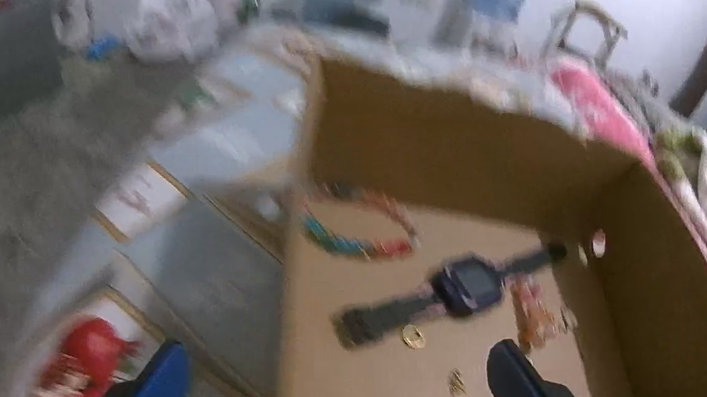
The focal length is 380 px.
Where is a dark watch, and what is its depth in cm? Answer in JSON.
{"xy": [469, 285], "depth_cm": 24.1}
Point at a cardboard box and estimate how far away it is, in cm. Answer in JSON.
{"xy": [487, 182], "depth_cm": 27.8}
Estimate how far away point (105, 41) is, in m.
1.244
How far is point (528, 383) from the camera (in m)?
0.081
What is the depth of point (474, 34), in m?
1.533
